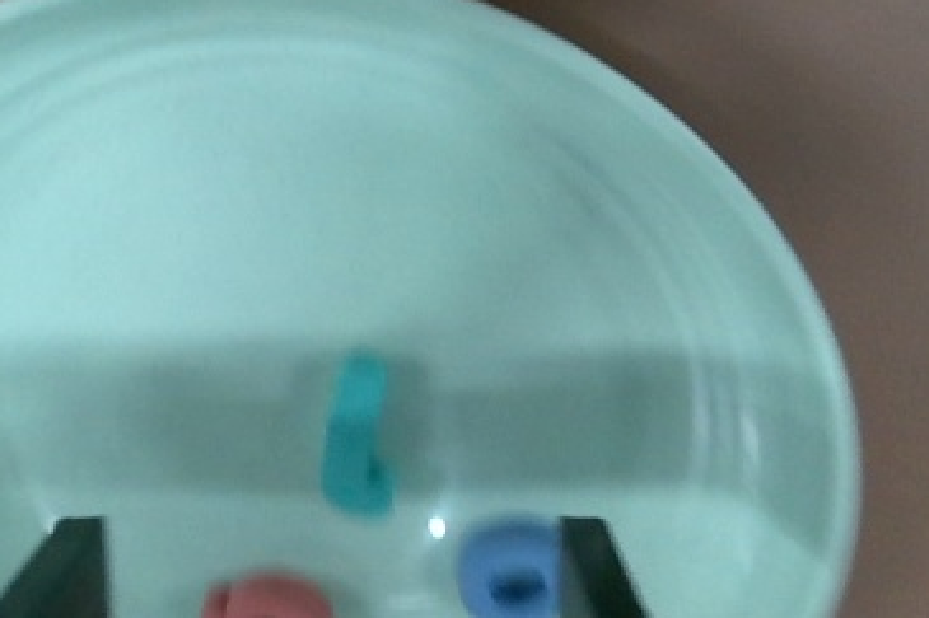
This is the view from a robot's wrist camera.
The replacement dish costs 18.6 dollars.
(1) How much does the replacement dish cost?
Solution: 18.6 dollars
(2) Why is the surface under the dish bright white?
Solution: It isn't white; the surface under the dish is brown.
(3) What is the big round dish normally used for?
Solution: holding or serving food
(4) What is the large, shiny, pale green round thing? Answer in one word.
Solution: plate
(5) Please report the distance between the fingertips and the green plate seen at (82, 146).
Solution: The gap is 8.2 cm.
